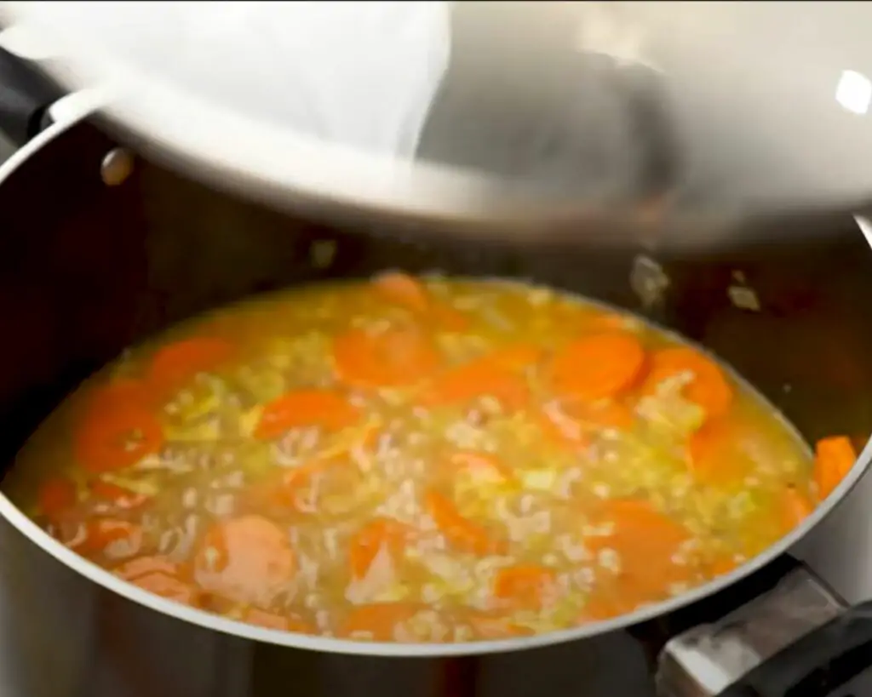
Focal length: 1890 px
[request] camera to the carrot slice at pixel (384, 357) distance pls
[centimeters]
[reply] Approximately 52.0 centimeters.
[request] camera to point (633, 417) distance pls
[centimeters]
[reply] Approximately 50.5 centimeters.
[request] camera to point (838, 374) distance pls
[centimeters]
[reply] Approximately 49.3 centimeters.
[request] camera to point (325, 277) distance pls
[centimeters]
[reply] Approximately 54.3 centimeters.
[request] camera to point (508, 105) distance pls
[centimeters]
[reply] Approximately 36.3 centimeters.
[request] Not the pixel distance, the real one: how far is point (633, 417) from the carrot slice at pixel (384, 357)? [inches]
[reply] Approximately 2.8 inches.
